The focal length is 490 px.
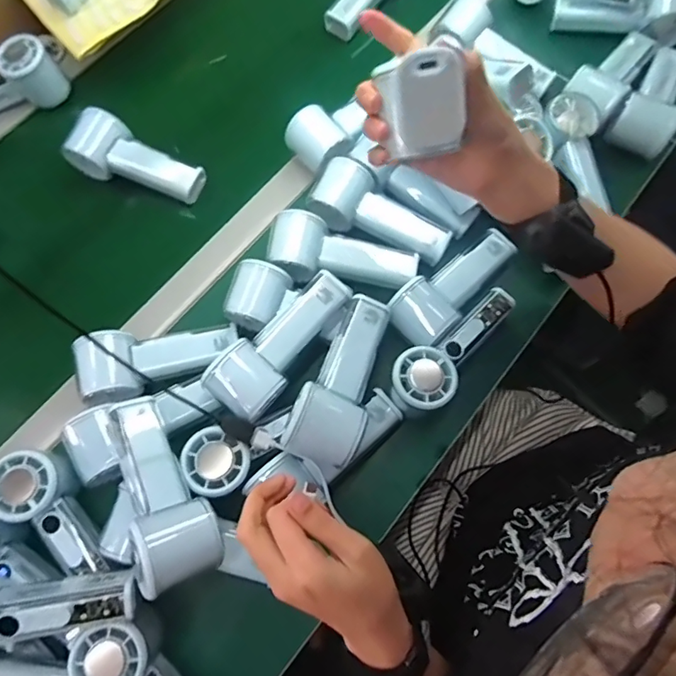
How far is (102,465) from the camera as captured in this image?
43.0cm

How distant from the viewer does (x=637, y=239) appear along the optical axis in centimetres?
41.9

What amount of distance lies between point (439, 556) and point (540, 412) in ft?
0.745

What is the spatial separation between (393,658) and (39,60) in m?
0.711

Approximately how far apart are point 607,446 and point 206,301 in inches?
19.08

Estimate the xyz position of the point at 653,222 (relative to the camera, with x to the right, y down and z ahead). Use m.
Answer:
(0.497, -0.182, 0.771)

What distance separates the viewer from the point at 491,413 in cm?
63.0

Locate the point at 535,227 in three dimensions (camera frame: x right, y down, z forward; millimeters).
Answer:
(140, -78, 346)

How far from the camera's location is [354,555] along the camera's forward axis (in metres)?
0.310

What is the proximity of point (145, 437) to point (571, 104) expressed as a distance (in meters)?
0.547

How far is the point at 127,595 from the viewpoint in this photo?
36.9cm

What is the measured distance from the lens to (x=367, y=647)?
32.7 cm

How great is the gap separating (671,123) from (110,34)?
646mm

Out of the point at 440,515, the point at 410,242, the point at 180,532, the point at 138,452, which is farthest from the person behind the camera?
the point at 440,515

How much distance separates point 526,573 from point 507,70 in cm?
46.5

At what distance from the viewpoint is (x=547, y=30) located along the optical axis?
0.628 m

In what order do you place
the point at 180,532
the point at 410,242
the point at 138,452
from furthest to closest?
1. the point at 410,242
2. the point at 138,452
3. the point at 180,532

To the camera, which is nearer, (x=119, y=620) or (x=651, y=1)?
(x=119, y=620)

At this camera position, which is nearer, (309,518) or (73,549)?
(309,518)

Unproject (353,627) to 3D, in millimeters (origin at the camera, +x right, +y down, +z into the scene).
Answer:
(10, 186, 315)

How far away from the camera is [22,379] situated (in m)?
0.838

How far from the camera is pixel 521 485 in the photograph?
53.6cm

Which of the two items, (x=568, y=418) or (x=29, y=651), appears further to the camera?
(x=568, y=418)
